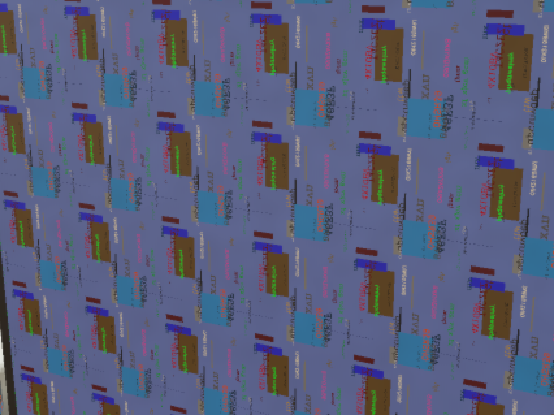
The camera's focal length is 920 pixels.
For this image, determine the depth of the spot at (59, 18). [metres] Approx. 0.575 m
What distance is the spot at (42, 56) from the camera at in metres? Approx. 0.589 m
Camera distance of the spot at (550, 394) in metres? Approx. 0.482 m
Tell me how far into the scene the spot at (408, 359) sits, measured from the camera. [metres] Approx. 0.518 m
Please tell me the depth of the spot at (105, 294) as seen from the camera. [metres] Approx. 0.615 m
